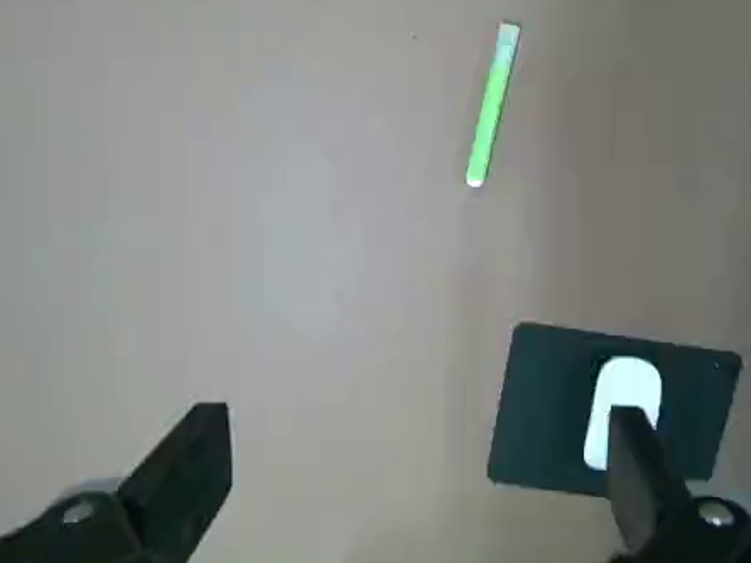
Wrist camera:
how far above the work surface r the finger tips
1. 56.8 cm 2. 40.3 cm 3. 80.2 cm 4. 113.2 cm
2. 40.3 cm
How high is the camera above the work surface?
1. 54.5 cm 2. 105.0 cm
1. 54.5 cm
